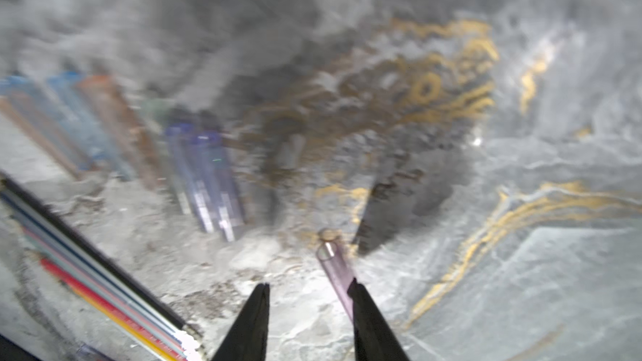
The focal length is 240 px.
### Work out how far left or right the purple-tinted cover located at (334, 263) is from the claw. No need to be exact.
1 cm to the right

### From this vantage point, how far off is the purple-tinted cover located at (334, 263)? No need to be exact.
11 cm

